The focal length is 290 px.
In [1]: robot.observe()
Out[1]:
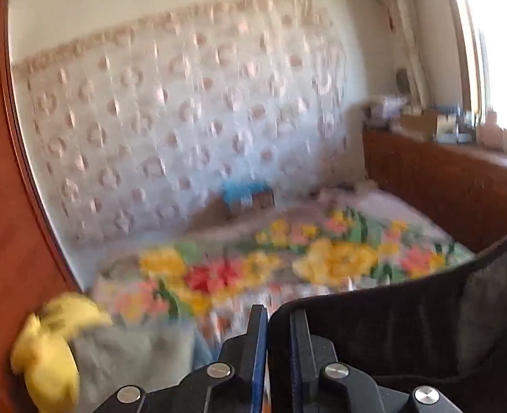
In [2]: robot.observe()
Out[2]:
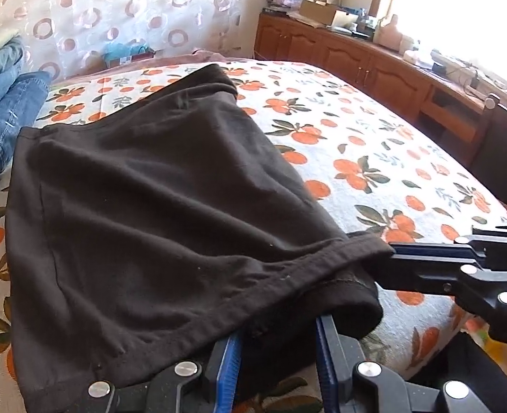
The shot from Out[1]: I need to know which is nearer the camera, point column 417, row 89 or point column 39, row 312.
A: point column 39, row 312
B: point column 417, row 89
A: point column 39, row 312
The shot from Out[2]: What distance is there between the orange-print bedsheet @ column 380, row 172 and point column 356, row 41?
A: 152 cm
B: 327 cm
A: 152 cm
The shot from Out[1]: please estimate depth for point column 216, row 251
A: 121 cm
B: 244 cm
A: 121 cm
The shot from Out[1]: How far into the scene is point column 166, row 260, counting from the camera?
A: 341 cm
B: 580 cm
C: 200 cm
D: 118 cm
D: 118 cm
